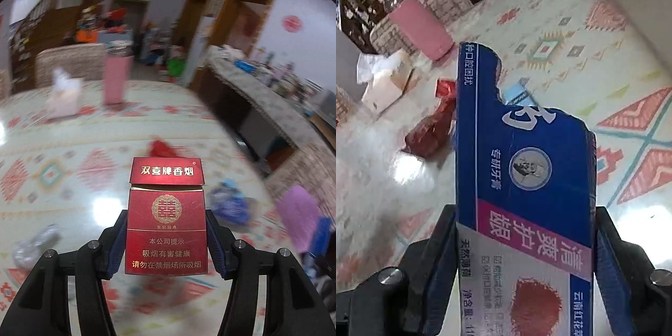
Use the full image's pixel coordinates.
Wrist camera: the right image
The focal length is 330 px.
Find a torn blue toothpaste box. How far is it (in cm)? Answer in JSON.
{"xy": [523, 144], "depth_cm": 11.0}
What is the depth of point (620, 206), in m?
0.196
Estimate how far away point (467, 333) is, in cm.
8.5
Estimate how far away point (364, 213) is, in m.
0.417
